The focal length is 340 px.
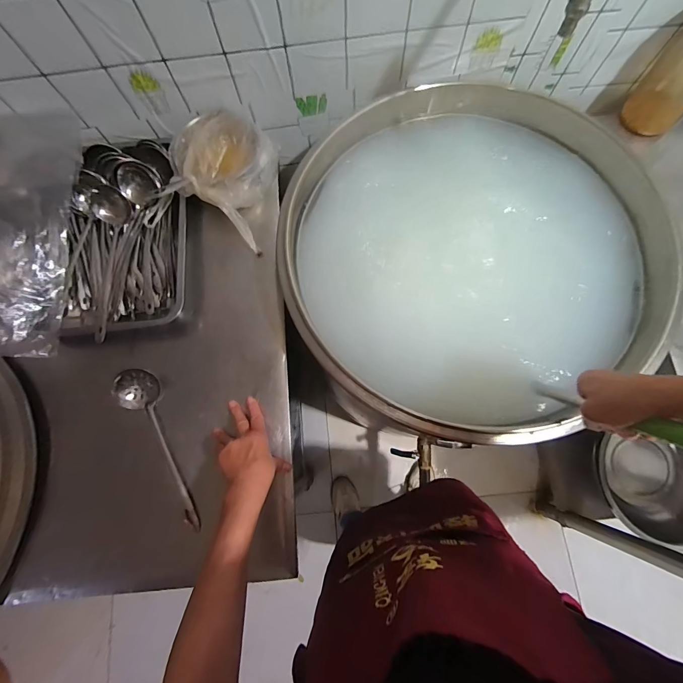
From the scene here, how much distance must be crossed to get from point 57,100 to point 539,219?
2.702 ft

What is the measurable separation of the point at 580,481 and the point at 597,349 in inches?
26.61

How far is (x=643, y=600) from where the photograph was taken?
1043 mm

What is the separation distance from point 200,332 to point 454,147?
57.6cm

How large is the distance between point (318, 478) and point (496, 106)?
113.6 centimetres

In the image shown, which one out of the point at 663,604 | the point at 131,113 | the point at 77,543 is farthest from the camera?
the point at 663,604

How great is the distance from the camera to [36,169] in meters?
0.589

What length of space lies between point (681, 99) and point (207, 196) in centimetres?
86.8

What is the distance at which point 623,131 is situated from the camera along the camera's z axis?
0.691m

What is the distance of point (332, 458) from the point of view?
1228 millimetres

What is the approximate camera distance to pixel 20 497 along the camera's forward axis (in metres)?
0.508

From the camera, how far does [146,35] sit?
0.496 metres

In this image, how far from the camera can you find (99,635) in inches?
39.58

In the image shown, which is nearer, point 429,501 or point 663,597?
point 429,501

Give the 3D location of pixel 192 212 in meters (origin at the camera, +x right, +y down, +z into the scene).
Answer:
(-0.291, -0.252, 0.672)

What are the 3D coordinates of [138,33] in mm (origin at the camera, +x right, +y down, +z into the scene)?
(-290, -441, 492)

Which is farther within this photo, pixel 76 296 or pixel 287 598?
pixel 287 598

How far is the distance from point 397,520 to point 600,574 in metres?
0.920

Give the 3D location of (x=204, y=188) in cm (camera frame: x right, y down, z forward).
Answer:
(-23.4, -26.1, 58.4)

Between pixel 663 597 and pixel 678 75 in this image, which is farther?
pixel 663 597

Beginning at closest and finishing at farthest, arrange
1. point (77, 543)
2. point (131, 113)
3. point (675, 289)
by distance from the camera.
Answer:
point (675, 289)
point (77, 543)
point (131, 113)

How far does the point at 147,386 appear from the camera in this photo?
571mm

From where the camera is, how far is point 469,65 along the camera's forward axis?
0.596 meters
